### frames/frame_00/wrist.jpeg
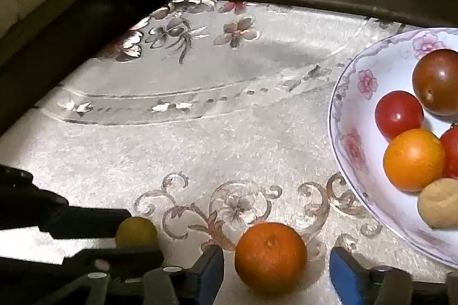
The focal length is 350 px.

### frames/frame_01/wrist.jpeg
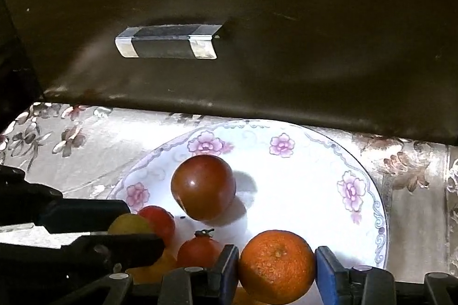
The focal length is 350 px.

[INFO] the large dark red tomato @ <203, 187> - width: 4.0cm
